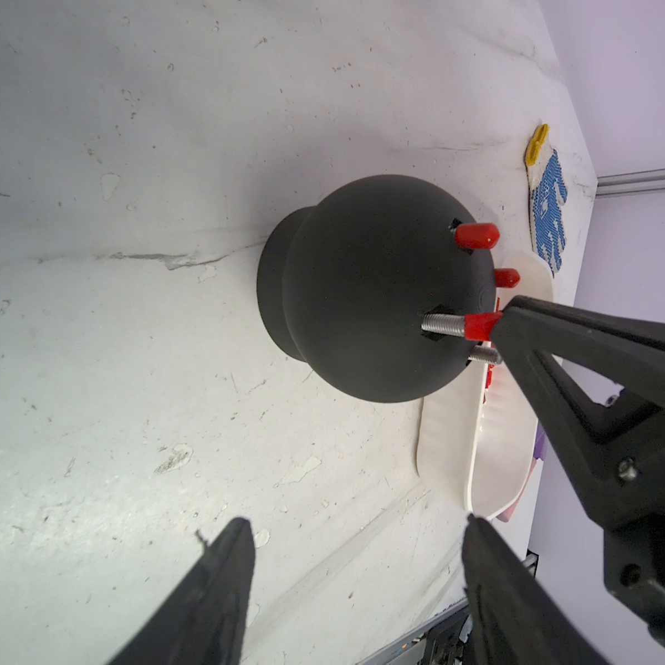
the protruding screw at <444, 321> ahead of fingertips along the approach axis: 8.0 cm
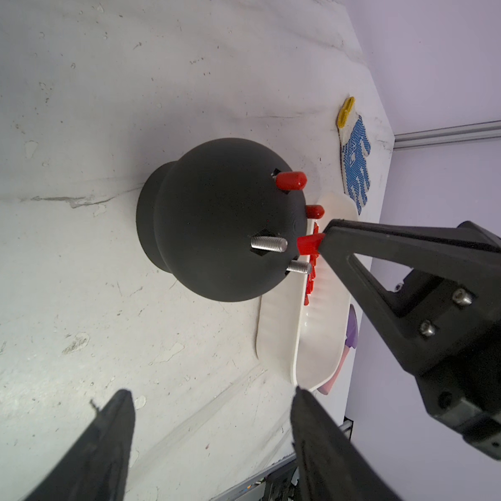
the black dome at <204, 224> ahead of fingertips along the approach axis: 9.6 cm
